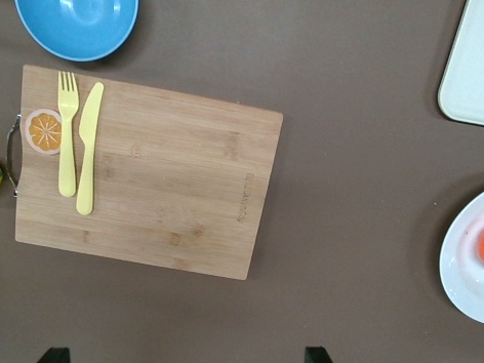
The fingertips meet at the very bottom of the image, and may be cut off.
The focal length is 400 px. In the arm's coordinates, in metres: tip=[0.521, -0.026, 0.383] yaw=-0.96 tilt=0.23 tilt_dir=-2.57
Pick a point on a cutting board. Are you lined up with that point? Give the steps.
Cutting board: at (184, 160)
Where the gripper would land: (207, 163)
Error right in the picture ≈ -0.030 m
Error up in the picture ≈ 0.005 m
Picture right, in the arm's axes = (cos(yaw), sin(yaw)) = (cos(-0.96), sin(-0.96)) = (0.574, -0.819)
Picture up, in the arm's axes = (-sin(yaw), cos(yaw)) = (0.819, 0.574)
Move = error right * picture right + error up * picture up = -0.030 * (0.574, -0.819) + 0.005 * (0.819, 0.574) = (-0.013, 0.027) m
Target = tip + move = (0.521, -0.026) + (-0.013, 0.027) = (0.508, 0.001) m
Length of the move = sqrt((-0.013)^2 + 0.027^2) = 0.030 m
Lined up (within 0.02 m)? 0.030 >= 0.02, so no
